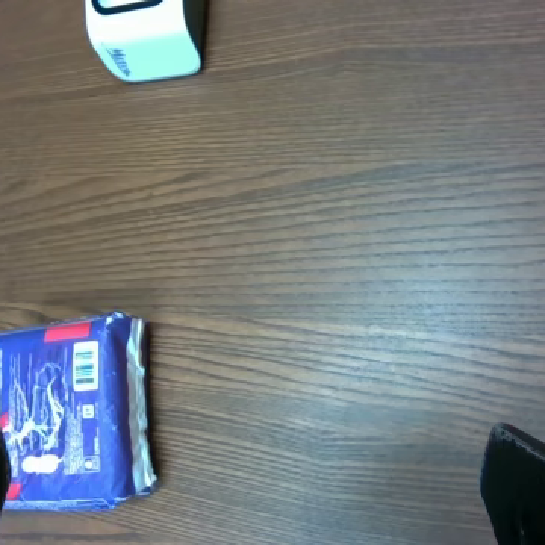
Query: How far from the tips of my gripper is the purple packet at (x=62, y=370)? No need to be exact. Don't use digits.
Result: Twenty-eight centimetres
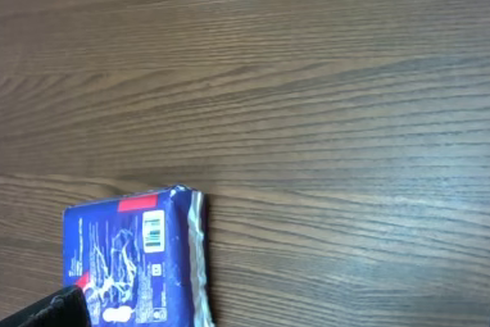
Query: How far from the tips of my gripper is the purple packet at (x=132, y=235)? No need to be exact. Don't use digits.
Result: Twenty-eight centimetres
